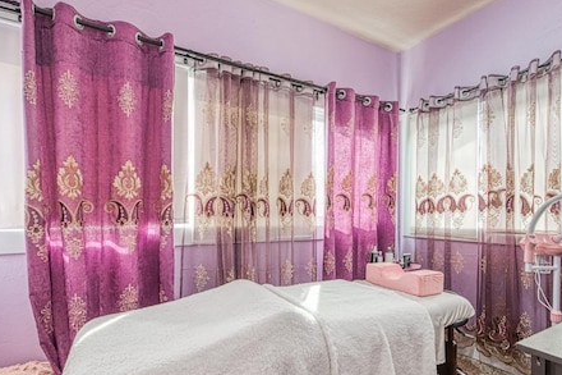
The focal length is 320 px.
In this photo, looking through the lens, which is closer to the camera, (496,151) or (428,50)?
(496,151)

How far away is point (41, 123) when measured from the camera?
5.89 ft

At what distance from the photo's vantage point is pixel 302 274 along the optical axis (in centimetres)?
245

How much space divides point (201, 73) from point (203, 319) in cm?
154

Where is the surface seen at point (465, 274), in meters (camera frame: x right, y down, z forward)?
(1.51, 0.71, 2.32)

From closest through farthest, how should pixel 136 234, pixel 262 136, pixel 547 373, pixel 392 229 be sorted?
pixel 547 373
pixel 136 234
pixel 262 136
pixel 392 229

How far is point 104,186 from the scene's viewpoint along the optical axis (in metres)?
1.90

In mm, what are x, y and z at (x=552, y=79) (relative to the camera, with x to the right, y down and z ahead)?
(1746, -691, 1822)

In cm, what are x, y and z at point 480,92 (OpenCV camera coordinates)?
(154, -72, 225)

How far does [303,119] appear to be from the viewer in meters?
2.49

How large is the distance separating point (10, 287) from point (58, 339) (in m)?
0.37

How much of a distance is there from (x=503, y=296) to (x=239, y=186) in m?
2.02

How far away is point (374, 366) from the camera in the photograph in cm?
126

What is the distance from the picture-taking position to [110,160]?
193cm

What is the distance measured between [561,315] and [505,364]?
0.70m

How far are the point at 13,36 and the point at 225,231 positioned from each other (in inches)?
57.3

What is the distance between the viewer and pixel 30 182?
1.73 meters

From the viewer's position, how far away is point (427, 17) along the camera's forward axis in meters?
2.59

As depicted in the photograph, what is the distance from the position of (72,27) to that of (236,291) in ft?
5.19

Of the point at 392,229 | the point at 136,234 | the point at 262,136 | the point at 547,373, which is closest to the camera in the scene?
the point at 547,373

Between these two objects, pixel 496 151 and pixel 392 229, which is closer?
pixel 496 151

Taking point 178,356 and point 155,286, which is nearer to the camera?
point 178,356

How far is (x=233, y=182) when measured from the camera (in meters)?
2.17
